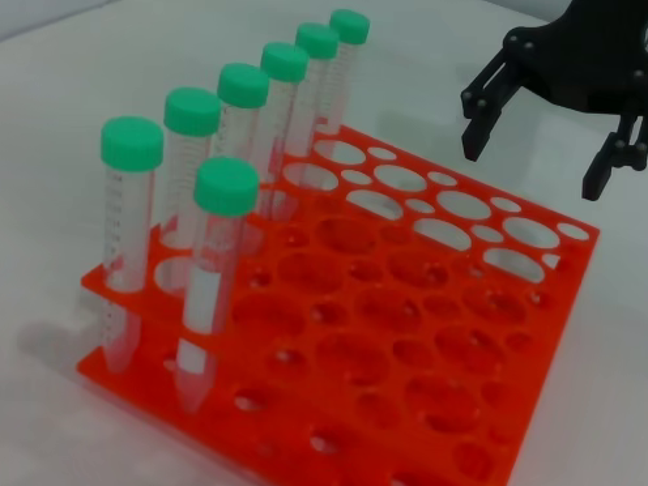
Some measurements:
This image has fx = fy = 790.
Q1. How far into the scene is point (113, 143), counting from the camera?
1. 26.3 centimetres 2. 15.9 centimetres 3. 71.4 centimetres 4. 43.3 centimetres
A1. 1

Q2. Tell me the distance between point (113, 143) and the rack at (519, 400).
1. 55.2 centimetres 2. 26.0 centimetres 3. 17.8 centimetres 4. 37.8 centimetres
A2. 3

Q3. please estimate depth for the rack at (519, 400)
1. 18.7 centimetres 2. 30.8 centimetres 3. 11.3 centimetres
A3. 2

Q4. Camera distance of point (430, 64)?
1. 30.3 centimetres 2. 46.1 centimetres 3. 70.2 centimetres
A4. 3

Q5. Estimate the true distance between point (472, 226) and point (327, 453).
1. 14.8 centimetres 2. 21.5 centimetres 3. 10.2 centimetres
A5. 1

